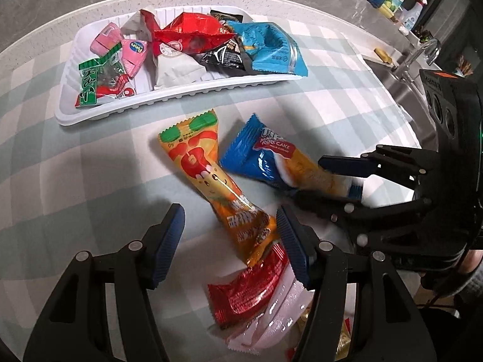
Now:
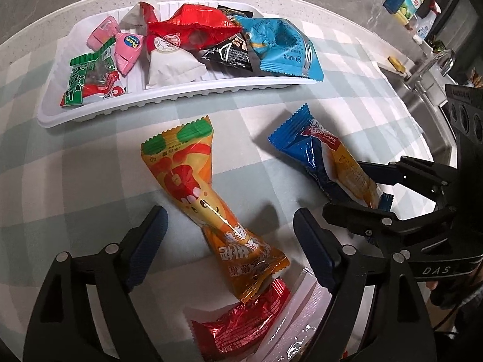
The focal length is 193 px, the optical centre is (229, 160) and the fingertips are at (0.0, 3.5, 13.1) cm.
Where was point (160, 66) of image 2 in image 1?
[166, 69]
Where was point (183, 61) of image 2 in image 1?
[186, 64]
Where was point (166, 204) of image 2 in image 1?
[180, 186]
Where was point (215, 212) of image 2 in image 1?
[223, 184]
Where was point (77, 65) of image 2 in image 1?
[86, 69]
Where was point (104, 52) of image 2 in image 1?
[112, 57]
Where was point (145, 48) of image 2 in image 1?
[149, 53]
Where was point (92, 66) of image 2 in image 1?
[101, 70]
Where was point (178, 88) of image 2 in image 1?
[182, 88]
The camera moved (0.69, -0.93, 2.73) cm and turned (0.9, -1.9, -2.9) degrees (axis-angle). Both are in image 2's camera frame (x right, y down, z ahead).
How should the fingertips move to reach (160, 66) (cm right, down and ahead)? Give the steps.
Same point in image 1: (166, 69)
Lens distortion: too large to triangulate
Estimated depth: about 13.8 cm
Right of the camera: about -5.7 cm
Down from the camera: about -7.7 cm
Offset = (right, down, depth) - fingertips = (-5.7, -7.7, 13.8) - (0.0, 3.5, 13.1) = (-5.7, -11.2, 0.7) cm
Between the fingers? no
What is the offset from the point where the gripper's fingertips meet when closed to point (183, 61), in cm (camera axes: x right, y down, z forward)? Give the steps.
Same point in image 1: (186, 64)
Lens distortion: large, but it has little effect on this depth
Without the rotation = (186, 64) rotated by (-0.9, 1.9, 2.9) degrees = (198, 66)
Shift in x = 198 - 183 = 15 px
Pixels from centre = 198 - 229 = -31 px
Depth = (focal length * move right - pixels from centre * move ahead) / shift = (193 * 0.69 - (-31) * 2.73) / 15 = (133.17 - (-84.63)) / 15 = 217.8 / 15 = 14.5 cm
Right of the camera: about -3.9 cm
Down from the camera: about -8.4 cm
Offset = (right, down, depth) - fingertips = (-3.9, -8.4, 14.5) - (0.0, 3.5, 13.1) = (-3.9, -11.9, 1.4) cm
Between the fingers? no
